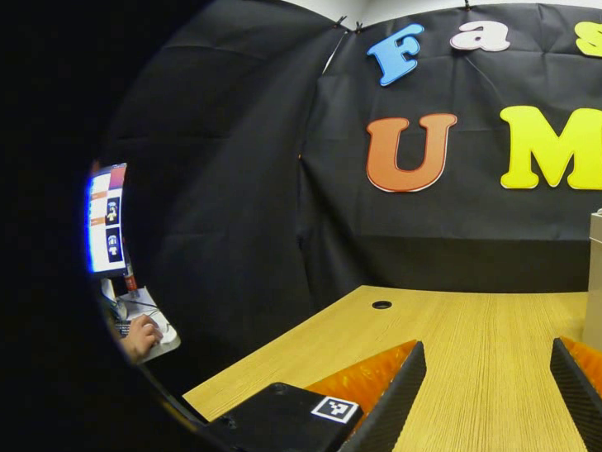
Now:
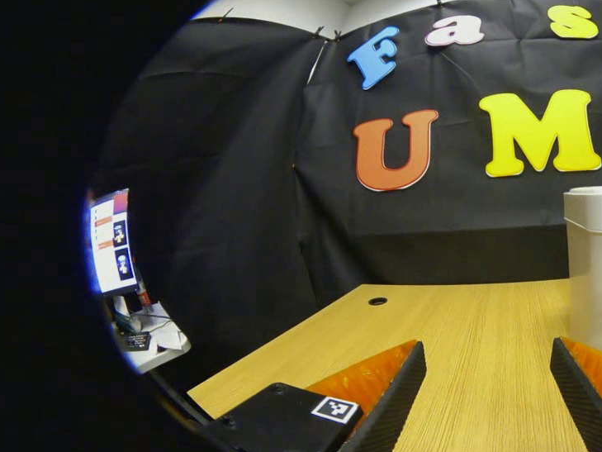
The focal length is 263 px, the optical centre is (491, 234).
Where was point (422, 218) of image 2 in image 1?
[431, 223]
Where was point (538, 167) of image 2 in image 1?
[553, 182]
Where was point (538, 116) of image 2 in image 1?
[557, 131]
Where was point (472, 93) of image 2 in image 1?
[494, 102]
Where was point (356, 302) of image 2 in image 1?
[359, 304]
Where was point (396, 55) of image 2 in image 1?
[418, 54]
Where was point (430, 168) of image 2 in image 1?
[444, 173]
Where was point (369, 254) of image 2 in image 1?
[371, 255]
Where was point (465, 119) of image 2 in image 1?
[484, 127]
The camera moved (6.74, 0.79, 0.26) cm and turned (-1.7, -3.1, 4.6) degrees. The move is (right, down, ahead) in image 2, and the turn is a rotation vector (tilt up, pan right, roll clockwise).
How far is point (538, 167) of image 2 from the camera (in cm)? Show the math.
Same point in image 1: (553, 182)
Lens distortion: too large to triangulate
Depth ~ 70.2 cm
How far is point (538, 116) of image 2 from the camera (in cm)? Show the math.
Same point in image 1: (557, 131)
Lens distortion: too large to triangulate
Depth ~ 69.2 cm
